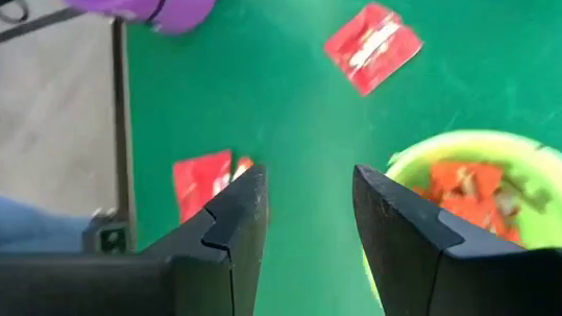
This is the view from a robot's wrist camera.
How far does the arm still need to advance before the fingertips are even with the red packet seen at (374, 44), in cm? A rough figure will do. about 27 centimetres
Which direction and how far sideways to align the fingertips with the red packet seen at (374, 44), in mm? 83 millimetres to the right
